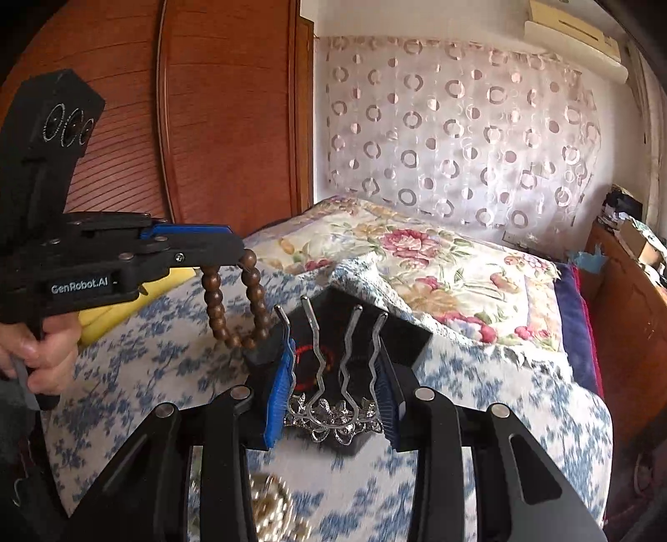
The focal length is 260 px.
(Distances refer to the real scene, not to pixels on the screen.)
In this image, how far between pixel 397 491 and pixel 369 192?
2167 mm

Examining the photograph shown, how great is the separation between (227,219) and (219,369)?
0.911 m

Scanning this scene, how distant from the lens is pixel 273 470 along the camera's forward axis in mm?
166

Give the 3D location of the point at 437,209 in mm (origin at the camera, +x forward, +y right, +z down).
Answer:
(1857, 831, -566)

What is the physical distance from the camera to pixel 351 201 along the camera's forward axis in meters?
1.410

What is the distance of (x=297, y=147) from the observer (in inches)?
47.96

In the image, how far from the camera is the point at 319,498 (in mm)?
147

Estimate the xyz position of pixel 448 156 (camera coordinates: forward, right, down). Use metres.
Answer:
(1.599, 0.860, -0.921)

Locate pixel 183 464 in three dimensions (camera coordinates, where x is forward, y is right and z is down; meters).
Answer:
(0.053, -0.045, 0.056)

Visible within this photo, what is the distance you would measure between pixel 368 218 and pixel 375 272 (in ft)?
1.664

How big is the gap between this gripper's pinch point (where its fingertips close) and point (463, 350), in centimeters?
21.3

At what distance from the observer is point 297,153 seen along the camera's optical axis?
1.238m

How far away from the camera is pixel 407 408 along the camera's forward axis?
0.241 ft

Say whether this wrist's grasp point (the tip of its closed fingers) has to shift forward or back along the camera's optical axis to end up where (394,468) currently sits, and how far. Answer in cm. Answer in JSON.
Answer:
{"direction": "forward", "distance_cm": 3.7}

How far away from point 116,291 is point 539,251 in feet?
7.156

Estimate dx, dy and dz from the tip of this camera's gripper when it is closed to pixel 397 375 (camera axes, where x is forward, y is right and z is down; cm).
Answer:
(-4.0, 2.3, -0.1)

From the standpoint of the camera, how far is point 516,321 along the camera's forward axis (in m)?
0.675

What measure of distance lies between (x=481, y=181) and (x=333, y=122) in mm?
1301

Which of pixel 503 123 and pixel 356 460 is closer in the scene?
pixel 356 460

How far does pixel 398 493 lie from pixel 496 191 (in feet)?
6.505

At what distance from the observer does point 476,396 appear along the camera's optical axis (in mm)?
216

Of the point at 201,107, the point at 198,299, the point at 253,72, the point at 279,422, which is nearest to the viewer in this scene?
the point at 279,422

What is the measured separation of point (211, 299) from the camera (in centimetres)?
13.7

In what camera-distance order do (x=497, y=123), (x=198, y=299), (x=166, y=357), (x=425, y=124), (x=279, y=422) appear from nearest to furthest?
(x=279, y=422) → (x=166, y=357) → (x=198, y=299) → (x=497, y=123) → (x=425, y=124)

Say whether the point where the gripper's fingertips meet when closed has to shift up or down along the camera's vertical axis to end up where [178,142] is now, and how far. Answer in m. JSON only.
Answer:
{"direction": "up", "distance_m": 0.518}

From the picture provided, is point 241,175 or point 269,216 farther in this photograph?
point 269,216

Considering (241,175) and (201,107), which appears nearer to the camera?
(201,107)
